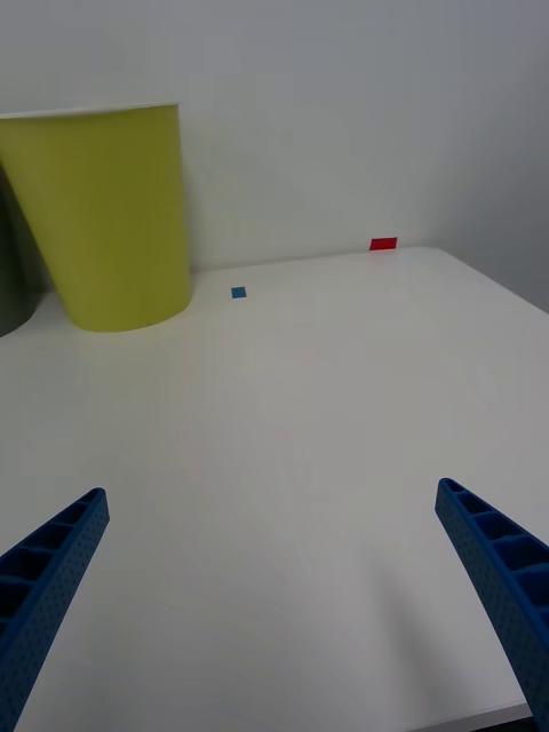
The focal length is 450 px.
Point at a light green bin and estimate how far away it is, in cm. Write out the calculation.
Pixel: (113, 217)
Endpoints: (87, 112), (103, 331)
Size in the image = sqrt((103 - 87)^2 + (331 - 112)^2) = 220 px
Physical size: about 23.3 cm
Depth = focal length * physical size / size in the image = 450 * 23.3 / 220 = 47.7 cm
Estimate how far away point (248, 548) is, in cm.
26.4
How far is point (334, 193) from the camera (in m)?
0.66
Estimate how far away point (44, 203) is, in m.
0.47
